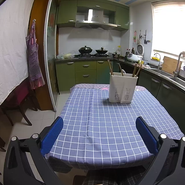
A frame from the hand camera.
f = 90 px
[request] Range to the utensil caddy at column 123, row 89, in cm? Use a full sentence.
[reply] In this image, the depth of the utensil caddy at column 123, row 89 is roughly 43.8 cm.
[request] How far does the bench at column 100, row 128 lie from the point of view of this shot, in cm? Use a full sentence.
[reply] The depth at the bench at column 100, row 128 is 32.7 cm.
[request] depth of the spot at column 156, row 129
(in cm) Use a full sentence.
[reply] The distance between the lens and the spot at column 156, row 129 is 28.6 cm.
[request] Depth of the spot at column 73, row 157 from the viewer, in cm? Use a full sentence.
[reply] The camera's distance to the spot at column 73, row 157 comes out to 21.6 cm.
[request] how far away is the bench at column 100, row 128 from the utensil caddy at column 123, row 89
(in cm) Use a full sentence.
[reply] Measured point to point, the utensil caddy at column 123, row 89 and the bench at column 100, row 128 are 23.4 cm apart.
[request] What's farther from the viewpoint: the spot at column 108, row 111 or the spot at column 44, row 78? Use a full sentence.
[reply] Out of the spot at column 108, row 111 and the spot at column 44, row 78, the one further from the camera is the spot at column 44, row 78.
